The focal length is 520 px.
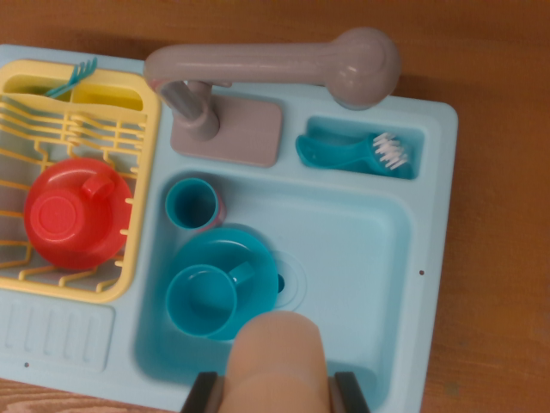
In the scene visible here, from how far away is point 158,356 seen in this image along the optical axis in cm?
45.4

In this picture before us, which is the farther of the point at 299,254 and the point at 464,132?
the point at 464,132

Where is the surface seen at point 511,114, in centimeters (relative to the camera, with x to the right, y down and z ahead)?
(22.4, -9.3, 50.9)

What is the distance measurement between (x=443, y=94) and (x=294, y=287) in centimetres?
23.8

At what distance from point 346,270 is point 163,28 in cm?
30.4

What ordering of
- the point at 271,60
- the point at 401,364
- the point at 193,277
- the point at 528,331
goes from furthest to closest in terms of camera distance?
1. the point at 528,331
2. the point at 193,277
3. the point at 401,364
4. the point at 271,60

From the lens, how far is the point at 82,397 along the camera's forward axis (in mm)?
513

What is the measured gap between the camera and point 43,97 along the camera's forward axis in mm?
427

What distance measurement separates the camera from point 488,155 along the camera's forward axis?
1.667 feet

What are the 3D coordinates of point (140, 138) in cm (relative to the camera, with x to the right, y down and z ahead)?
(-12.2, -6.5, 46.4)

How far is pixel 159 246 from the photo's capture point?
437mm

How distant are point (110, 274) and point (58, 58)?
0.612ft

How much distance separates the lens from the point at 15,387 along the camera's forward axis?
0.519 meters

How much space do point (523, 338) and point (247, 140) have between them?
321mm

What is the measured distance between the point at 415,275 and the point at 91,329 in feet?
0.852

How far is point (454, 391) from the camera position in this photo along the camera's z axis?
0.497m

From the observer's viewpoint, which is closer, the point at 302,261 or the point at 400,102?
the point at 400,102

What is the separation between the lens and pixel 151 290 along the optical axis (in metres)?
0.436

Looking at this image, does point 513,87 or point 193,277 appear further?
point 513,87

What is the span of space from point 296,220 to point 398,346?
0.462ft

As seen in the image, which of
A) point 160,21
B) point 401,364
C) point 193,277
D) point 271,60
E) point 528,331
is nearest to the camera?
point 271,60

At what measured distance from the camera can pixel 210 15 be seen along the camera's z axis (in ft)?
1.752

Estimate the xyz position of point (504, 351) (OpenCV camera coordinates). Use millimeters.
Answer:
(211, 131, 497)
